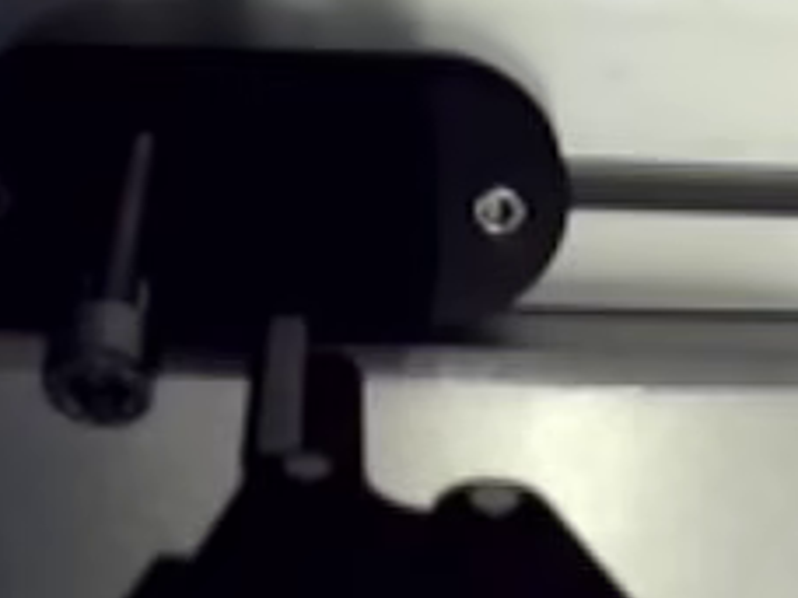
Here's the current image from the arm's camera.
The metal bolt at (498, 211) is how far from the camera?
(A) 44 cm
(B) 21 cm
B
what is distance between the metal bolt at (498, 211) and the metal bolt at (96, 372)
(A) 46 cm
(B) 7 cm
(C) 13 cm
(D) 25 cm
B
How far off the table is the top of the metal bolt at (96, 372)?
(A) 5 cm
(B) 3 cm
A
